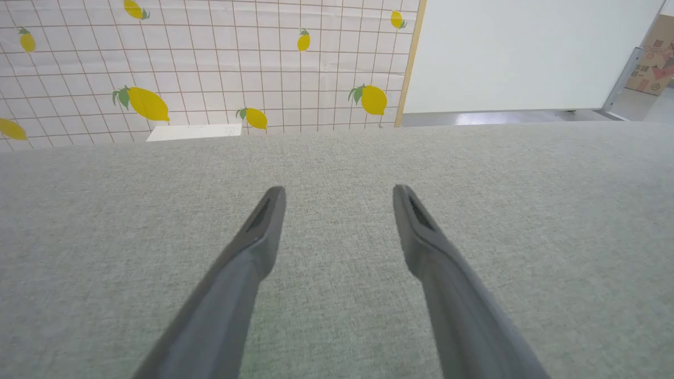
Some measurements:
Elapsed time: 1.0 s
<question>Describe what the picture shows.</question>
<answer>Two dark gripper fingers reach over an empty grey surface, with a patterned backdrop and a white panel behind it.</answer>
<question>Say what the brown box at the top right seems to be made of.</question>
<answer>cardboard</answer>
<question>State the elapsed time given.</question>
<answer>The elapsed time is 1.0 s.</answer>
<question>I want to know how far the surface at (614, 347) is from the camera. Use centimeters. Just the number.</question>
<answer>12.3</answer>
<question>Check whether the distance from the camera to the white panel at (532, 45) is below 200 cm. Reply YES or NO.</question>
<answer>YES.</answer>
<question>What is the depth value of the lemon-patterned wall at (194, 55), in centimeters? Just the number.</question>
<answer>62.6</answer>
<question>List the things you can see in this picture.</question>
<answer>gripper fingers, grey surface, fruit-print backdrop, white panel, cardboard box</answer>
